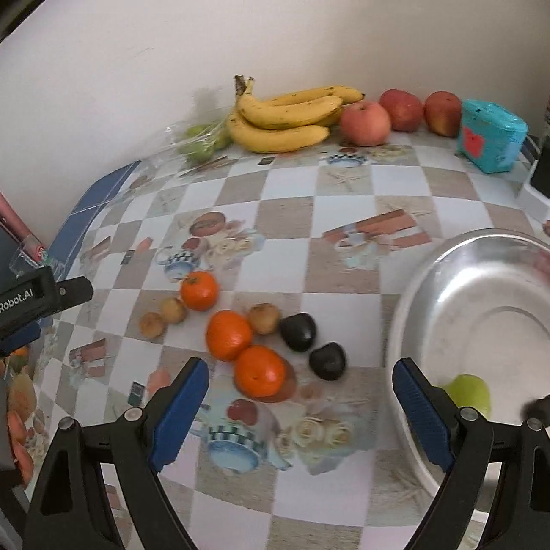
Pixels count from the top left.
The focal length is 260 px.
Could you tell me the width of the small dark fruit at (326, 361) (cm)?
2.5cm
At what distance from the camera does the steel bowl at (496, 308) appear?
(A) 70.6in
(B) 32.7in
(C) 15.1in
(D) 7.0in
(D)
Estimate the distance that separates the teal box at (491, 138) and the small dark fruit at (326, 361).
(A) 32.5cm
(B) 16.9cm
(A)
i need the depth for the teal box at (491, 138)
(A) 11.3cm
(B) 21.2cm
(B)
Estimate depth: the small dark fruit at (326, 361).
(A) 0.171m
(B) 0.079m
(A)
